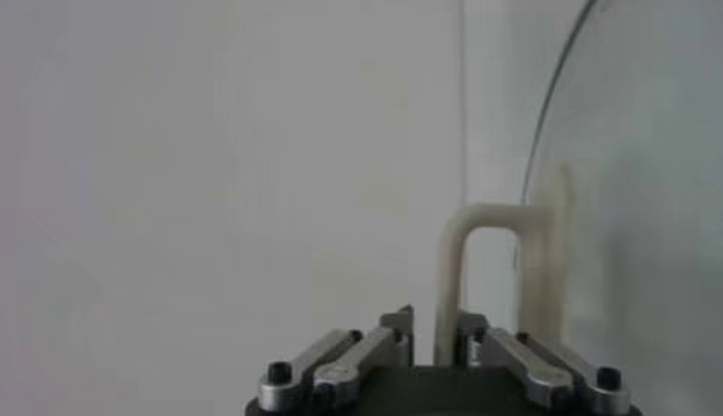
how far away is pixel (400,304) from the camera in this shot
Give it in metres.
0.515
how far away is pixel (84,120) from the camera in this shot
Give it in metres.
0.534
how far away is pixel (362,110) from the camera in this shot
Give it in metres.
0.526
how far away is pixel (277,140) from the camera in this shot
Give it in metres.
0.528
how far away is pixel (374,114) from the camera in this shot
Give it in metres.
0.526
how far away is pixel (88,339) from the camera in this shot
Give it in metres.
0.524
